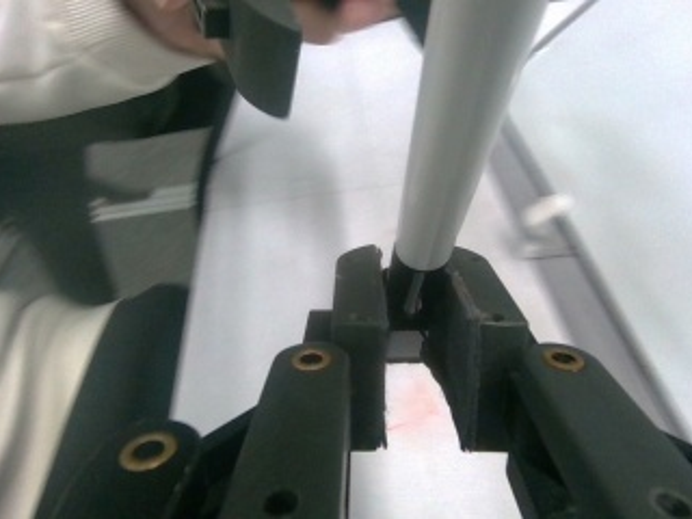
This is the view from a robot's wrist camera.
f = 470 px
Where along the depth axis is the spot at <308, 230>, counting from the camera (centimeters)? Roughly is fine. The camera sees the spot at <308, 230> at a depth of 28 centimeters.
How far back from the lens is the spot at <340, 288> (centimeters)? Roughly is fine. The estimated depth of the spot at <340, 288> from the camera is 9 centimeters.
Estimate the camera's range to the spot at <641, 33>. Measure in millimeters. The z-distance from the camera to the spot at <641, 33> is 233 millimeters.
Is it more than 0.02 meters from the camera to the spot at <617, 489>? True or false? true
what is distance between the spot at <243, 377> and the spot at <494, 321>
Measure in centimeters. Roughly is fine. Taking depth into account, the spot at <243, 377> and the spot at <494, 321> are 17 centimeters apart.
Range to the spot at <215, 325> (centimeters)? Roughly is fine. The spot at <215, 325> sits 25 centimeters from the camera.
